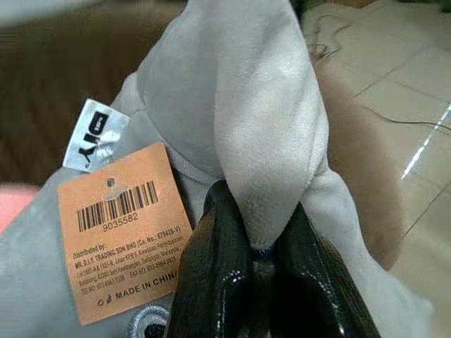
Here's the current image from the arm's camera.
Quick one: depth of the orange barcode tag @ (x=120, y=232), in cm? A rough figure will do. about 11 centimetres
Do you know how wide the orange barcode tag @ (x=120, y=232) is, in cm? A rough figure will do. about 5 centimetres
